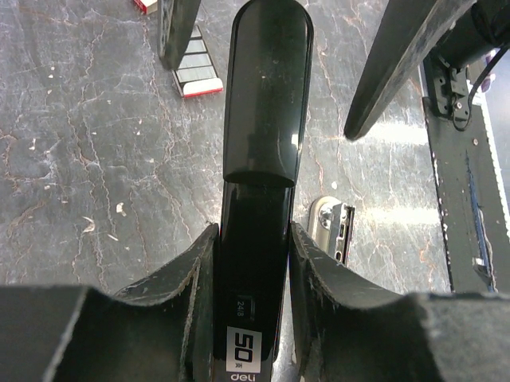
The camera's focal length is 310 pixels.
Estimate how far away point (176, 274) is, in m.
0.087
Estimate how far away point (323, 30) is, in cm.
36.9
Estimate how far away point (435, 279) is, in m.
0.347
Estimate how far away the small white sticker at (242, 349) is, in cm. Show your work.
True size ≈ 1.3 cm
Edge pixels: (227, 349), (261, 350)
Size in the image = √((261 − 227)² + (350 − 349)²) = 34 px
Distance = focal length × true size ÷ size in the image = 310 × 1.3 ÷ 34 = 11.9 cm
